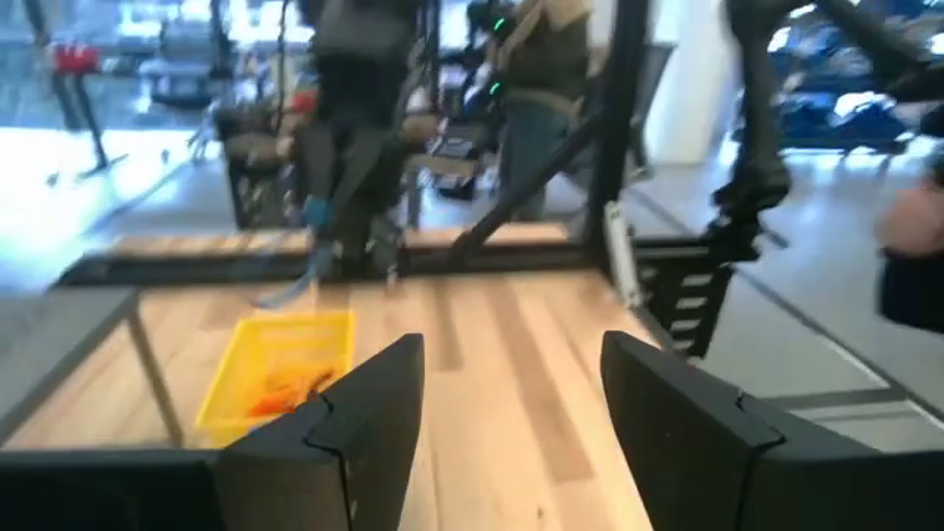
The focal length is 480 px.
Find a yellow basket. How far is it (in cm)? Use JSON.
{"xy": [297, 347], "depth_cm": 49.4}
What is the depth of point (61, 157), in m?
3.973
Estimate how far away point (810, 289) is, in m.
2.503
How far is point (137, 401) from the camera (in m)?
0.455
